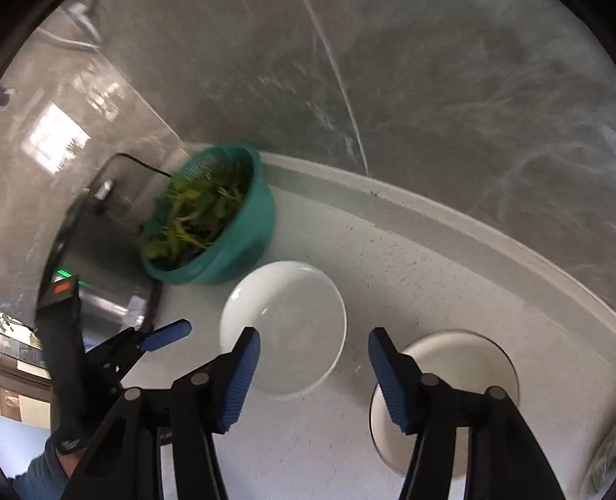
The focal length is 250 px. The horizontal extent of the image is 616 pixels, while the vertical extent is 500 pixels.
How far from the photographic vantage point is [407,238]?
9.57 inches

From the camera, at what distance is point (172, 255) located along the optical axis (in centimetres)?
27.7

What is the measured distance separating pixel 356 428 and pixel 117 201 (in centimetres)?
58.6

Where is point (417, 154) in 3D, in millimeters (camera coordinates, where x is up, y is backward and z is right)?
(83, -184, 92)

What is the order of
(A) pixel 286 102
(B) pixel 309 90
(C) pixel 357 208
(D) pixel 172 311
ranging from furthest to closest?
1. (D) pixel 172 311
2. (C) pixel 357 208
3. (A) pixel 286 102
4. (B) pixel 309 90

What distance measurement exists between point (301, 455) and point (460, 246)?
0.880 feet

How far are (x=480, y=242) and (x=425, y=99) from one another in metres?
0.15

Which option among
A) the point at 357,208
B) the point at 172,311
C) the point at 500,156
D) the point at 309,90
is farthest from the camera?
the point at 172,311

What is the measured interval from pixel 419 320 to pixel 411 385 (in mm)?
152

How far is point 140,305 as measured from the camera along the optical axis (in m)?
0.30

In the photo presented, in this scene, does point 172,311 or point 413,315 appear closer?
point 413,315

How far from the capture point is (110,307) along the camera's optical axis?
255 mm

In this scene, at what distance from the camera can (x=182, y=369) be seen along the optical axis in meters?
0.27

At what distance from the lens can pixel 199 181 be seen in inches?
11.54

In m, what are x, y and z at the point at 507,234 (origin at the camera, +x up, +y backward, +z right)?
(0.020, -0.172, 0.184)

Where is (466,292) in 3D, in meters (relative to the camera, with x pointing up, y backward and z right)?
(-0.038, -0.196, 0.151)

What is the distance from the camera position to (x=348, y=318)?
231mm

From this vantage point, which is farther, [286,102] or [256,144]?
[256,144]

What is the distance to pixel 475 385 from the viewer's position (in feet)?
0.42

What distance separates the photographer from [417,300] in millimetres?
213

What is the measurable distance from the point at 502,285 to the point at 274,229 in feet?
0.90

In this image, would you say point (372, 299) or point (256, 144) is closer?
point (372, 299)

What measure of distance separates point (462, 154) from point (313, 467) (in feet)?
1.01
